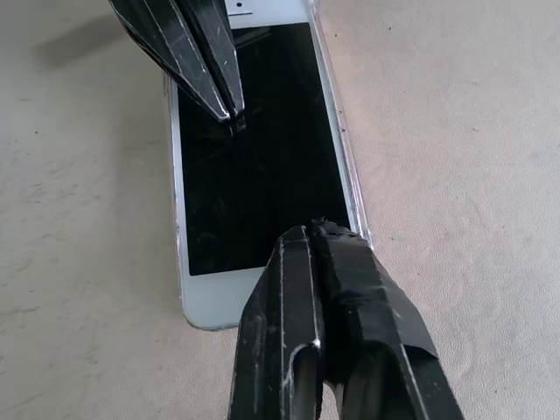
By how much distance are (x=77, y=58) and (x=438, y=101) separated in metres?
0.138

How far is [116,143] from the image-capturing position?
12.5 centimetres

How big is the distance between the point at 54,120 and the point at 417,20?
0.471 feet

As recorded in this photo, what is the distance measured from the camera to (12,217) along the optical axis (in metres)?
0.120

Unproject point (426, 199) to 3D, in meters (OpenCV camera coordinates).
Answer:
(0.051, -0.003, 0.115)

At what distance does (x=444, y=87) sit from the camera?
12.4 cm

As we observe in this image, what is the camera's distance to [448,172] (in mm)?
117

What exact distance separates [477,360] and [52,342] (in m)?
0.132

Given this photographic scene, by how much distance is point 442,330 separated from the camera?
0.347 feet

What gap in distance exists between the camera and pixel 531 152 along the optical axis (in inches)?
4.62

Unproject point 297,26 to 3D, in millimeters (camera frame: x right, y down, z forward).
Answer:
(8, -68, 128)

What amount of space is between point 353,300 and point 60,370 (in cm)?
9.9

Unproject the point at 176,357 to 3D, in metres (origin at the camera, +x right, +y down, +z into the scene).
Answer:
(-0.031, 0.046, 0.106)

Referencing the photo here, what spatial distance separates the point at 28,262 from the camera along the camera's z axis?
4.56 inches

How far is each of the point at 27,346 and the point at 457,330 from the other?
13.5 cm

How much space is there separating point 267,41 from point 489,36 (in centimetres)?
8.4

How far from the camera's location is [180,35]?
97mm

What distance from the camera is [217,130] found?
0.115 m

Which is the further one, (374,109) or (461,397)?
(374,109)
